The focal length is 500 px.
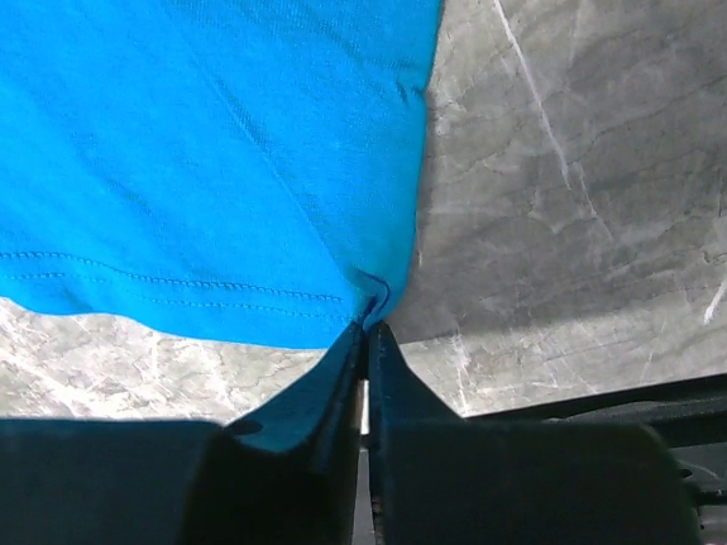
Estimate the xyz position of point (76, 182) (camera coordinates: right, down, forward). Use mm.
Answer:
(-72, -23, 128)

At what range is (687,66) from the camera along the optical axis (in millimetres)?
89

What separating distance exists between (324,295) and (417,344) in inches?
1.30

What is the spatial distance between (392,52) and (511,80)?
0.02 m

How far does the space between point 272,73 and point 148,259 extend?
0.07 meters

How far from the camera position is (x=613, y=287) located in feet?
0.41

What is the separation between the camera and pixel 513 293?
0.13 m

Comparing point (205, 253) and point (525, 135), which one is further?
point (205, 253)

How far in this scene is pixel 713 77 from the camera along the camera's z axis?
8.9cm

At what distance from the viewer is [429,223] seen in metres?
0.12

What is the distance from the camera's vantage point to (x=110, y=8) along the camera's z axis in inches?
3.88

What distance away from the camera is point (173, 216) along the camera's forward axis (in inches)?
5.12

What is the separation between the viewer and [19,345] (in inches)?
7.41

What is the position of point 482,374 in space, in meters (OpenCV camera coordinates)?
(0.037, 0.032, 0.155)

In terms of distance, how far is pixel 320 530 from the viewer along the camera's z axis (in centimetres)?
6.3

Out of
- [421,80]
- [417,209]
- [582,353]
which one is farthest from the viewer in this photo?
[582,353]

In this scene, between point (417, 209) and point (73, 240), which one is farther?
point (73, 240)

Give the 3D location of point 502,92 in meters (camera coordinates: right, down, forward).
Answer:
(0.028, -0.036, 0.098)

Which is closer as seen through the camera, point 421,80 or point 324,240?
point 421,80

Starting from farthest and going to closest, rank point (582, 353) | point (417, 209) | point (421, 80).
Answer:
point (582, 353) > point (417, 209) > point (421, 80)

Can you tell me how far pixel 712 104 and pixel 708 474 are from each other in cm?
12.5

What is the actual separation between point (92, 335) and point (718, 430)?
20.7cm

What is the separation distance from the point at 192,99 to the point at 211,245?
4.0 cm
